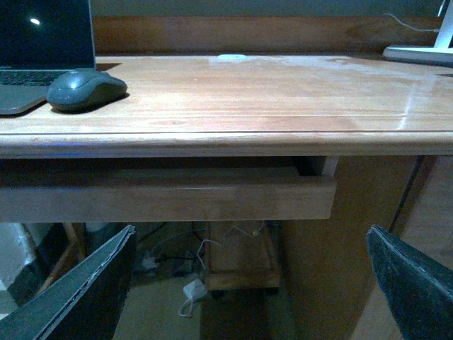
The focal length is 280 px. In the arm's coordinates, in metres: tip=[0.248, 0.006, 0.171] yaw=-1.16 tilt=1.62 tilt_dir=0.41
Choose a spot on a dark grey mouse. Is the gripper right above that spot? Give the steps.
Dark grey mouse: pixel (85, 88)
Where the gripper would land: (247, 301)
Gap right in the image ≈ -0.166 m
Gap up in the image ≈ 0.239 m
Image right, in the arm's axes = (cos(yaw), sin(yaw)) = (cos(-1.16), sin(-1.16)) = (0.399, -0.917)
Image up, in the arm's axes = (-sin(yaw), cos(yaw)) = (0.917, 0.399)
Move = gap right × image right + gap up × image up = -0.166 × (0.399, -0.917) + 0.239 × (0.917, 0.399) = (0.153, 0.248) m
New position = tip + move = (0.248, 0.006) + (0.153, 0.248) = (0.401, 0.254) m
Distance to move = √(0.153² + 0.248²) = 0.291 m
Lined up (within 0.02 m)? 0.291 ≥ 0.02, so no
